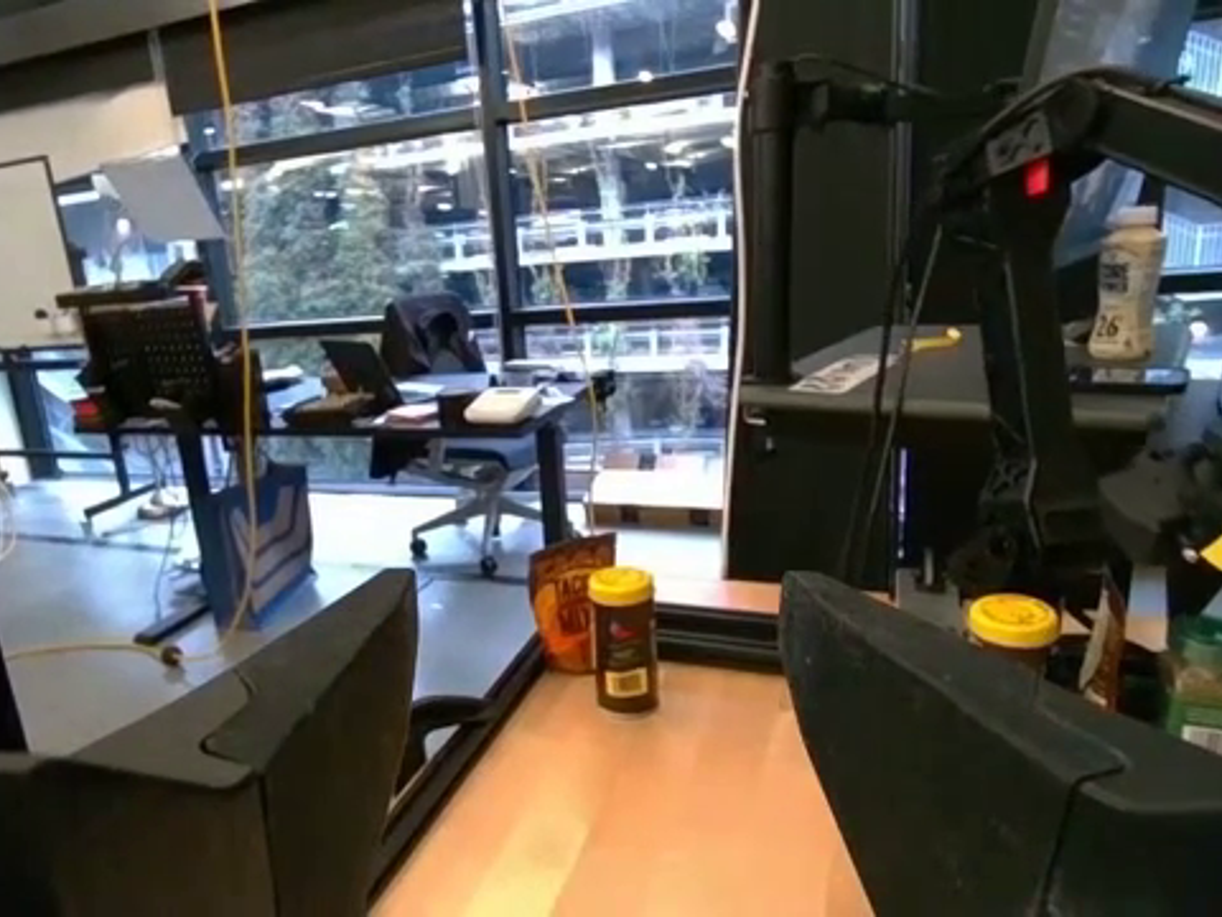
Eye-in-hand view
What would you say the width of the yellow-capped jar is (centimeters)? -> 4.6 centimeters
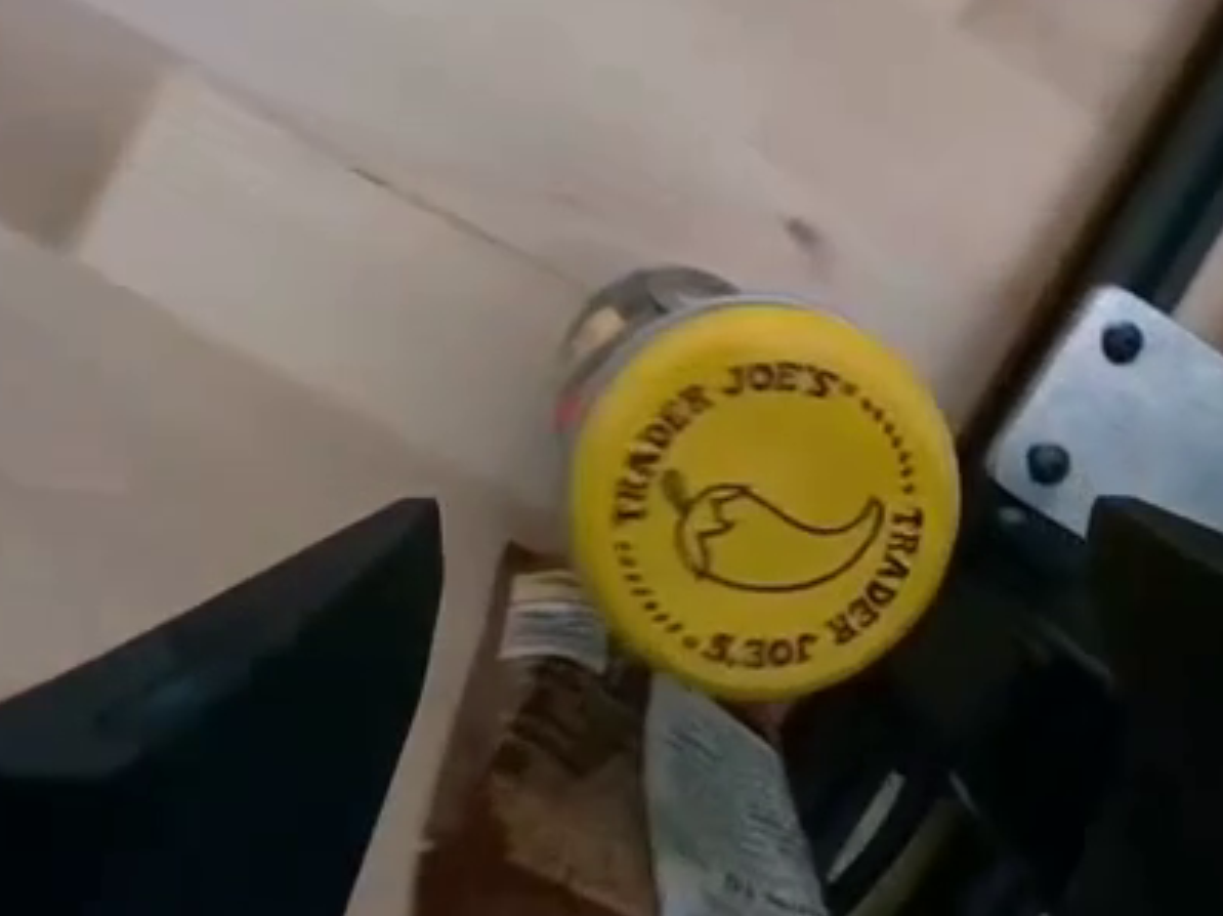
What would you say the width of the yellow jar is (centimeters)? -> 5.0 centimeters
